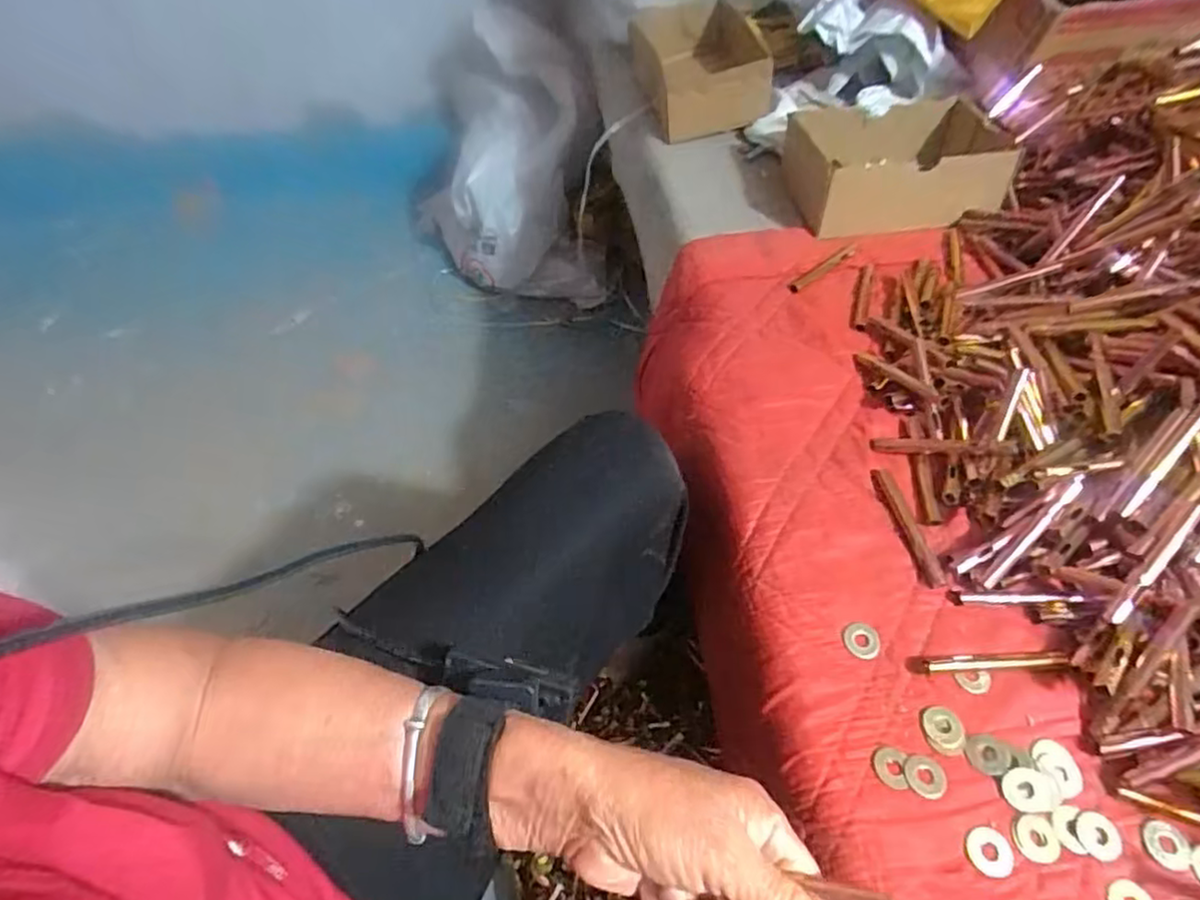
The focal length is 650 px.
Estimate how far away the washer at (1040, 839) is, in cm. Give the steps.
Endpoints: (1038, 815), (1038, 863)
Actual size ≈ 2.5 cm
Apparent size = 863 - 815 = 48 px
Depth = focal length × actual size / apparent size = 650 × 2.5 / 48 = 33.9 cm
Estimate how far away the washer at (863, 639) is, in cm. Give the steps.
Endpoints: (842, 641), (880, 641)
Actual size ≈ 2.3 cm
Apparent size = 880 - 842 = 38 px
Depth = focal length × actual size / apparent size = 650 × 2.3 / 38 = 39.3 cm
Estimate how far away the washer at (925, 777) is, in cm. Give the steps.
Endpoints: (924, 756), (924, 798)
Actual size ≈ 2.3 cm
Apparent size = 798 - 756 = 42 px
Depth = focal length × actual size / apparent size = 650 × 2.3 / 42 = 35.6 cm
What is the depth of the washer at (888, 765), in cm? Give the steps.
Endpoints: (891, 747), (891, 789)
Actual size ≈ 2.3 cm
Apparent size = 789 - 747 = 42 px
Depth = focal length × actual size / apparent size = 650 × 2.3 / 42 = 35.6 cm
